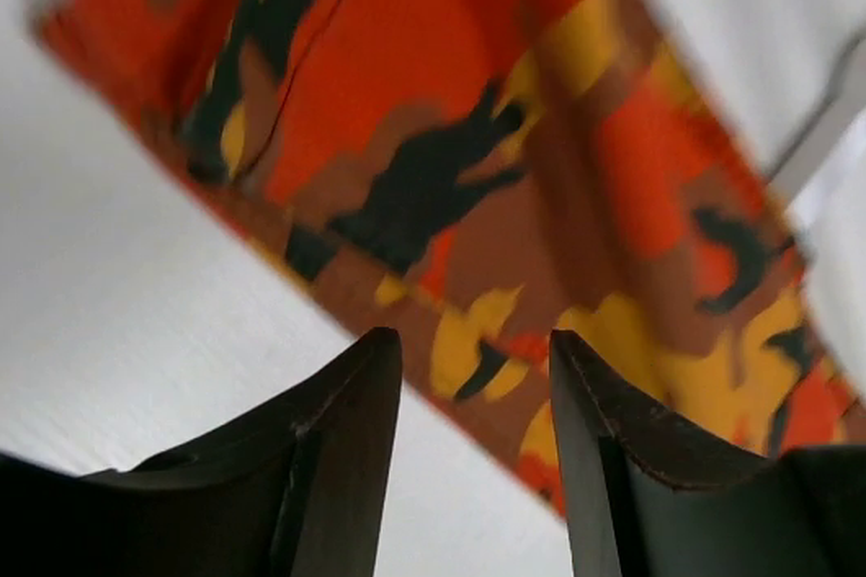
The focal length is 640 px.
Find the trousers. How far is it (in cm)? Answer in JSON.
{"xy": [461, 116], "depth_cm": 24.1}
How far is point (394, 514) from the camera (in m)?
0.280
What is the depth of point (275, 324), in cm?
22.9
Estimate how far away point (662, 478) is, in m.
0.062
